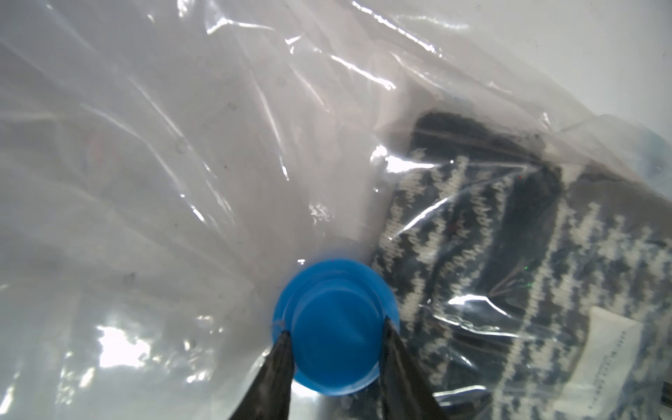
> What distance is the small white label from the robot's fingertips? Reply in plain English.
Roughly 138 mm.
